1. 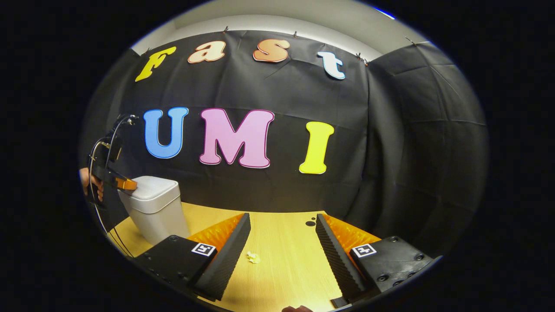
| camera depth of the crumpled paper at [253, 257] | 39.1cm |
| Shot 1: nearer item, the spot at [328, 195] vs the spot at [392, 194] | the spot at [392, 194] |
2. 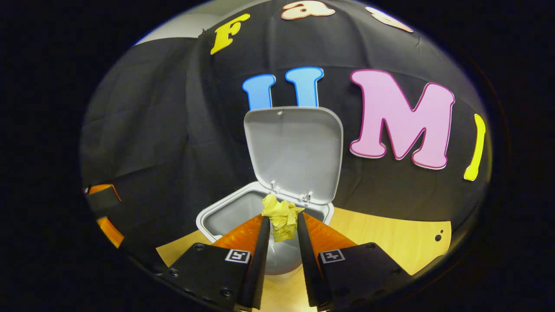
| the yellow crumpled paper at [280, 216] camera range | 13.4cm |
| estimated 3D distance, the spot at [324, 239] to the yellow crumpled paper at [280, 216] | 5.7cm |
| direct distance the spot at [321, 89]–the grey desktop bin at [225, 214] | 46.7cm |
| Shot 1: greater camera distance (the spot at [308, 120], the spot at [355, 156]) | the spot at [355, 156] |
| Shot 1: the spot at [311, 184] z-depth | 79.7cm |
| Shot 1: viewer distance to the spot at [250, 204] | 76.4cm |
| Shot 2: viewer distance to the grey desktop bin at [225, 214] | 25.9cm |
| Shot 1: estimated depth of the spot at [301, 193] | 80.0cm |
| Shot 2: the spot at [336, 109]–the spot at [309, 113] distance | 25.7cm |
